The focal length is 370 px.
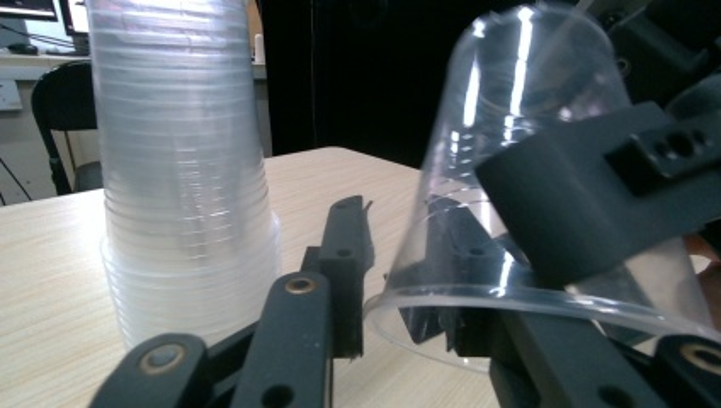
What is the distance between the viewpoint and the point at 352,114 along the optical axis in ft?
3.955

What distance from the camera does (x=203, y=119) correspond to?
0.125 metres

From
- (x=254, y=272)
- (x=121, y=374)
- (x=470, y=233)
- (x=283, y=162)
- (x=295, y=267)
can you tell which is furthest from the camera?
(x=283, y=162)

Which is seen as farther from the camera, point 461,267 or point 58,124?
point 58,124

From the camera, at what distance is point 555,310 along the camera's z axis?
61 mm

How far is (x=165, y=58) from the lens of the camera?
114 mm

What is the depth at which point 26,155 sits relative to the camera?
45.66 inches

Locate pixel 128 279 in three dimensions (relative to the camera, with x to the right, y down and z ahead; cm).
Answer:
(-8.5, 2.7, 13.3)

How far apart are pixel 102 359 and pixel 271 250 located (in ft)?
0.445

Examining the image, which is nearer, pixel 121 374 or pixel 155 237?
pixel 121 374

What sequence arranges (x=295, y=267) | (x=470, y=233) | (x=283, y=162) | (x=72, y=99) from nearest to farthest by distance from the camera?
(x=470, y=233) < (x=295, y=267) < (x=283, y=162) < (x=72, y=99)

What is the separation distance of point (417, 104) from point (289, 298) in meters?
1.032

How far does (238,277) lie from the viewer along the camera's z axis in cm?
14.5

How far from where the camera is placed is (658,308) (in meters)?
0.061

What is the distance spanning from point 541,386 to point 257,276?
0.121m

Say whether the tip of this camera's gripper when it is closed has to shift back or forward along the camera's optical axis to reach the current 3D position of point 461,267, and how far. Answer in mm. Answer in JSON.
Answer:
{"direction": "back", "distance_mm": 41}

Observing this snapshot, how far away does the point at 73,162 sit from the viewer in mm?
1286

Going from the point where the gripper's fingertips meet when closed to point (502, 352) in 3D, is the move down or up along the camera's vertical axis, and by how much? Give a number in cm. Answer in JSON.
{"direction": "down", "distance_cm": 2.2}

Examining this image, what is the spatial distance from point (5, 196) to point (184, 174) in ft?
4.785

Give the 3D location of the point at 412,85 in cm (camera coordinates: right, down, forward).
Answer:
(14.5, -33.4, 103.8)

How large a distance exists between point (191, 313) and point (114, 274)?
0.105 feet

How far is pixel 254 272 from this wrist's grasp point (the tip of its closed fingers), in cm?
6.8

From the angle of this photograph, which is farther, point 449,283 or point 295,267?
point 295,267

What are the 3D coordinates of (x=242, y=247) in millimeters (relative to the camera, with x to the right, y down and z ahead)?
(-46, 17, 144)

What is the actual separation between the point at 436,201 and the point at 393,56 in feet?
3.458

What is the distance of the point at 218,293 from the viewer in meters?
0.141

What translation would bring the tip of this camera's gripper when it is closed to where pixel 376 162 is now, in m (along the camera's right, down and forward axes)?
(0.016, -0.076, 0.492)
